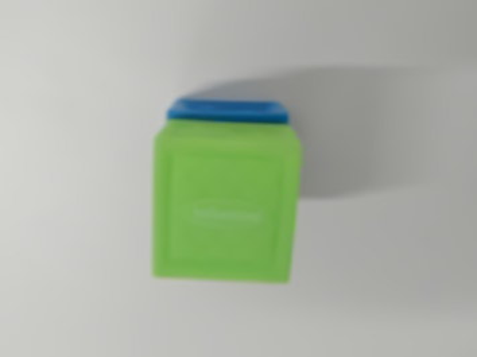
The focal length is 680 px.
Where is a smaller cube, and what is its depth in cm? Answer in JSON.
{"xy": [228, 155], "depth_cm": 24.8}
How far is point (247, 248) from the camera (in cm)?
25.8
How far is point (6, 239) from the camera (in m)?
0.369
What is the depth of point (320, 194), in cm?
35.9
